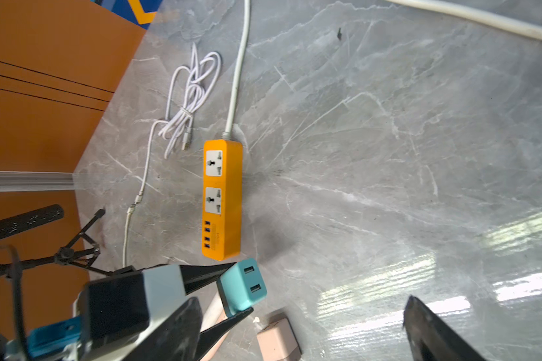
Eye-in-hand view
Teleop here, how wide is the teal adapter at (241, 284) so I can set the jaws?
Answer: Looks like 4.8 cm.
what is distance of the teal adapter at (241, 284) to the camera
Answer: Looks like 22.2 cm.
